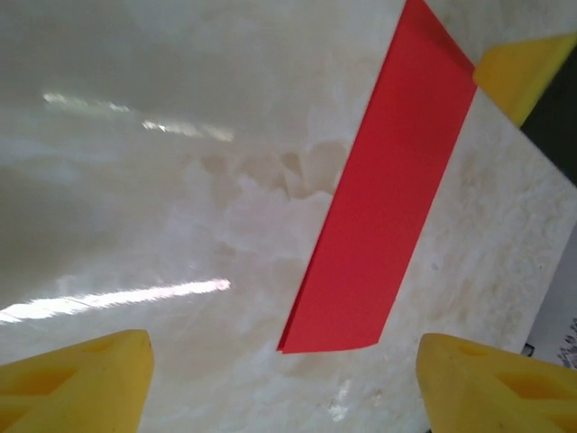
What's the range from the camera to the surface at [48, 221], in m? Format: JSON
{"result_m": 0.103}

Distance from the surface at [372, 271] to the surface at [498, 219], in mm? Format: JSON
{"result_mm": 187}

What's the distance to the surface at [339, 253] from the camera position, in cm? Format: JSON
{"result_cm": 19.4}

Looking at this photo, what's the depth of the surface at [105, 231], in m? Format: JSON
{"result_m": 0.114}

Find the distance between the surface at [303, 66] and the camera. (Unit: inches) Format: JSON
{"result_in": 5.6}

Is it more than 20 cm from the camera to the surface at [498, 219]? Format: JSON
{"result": true}

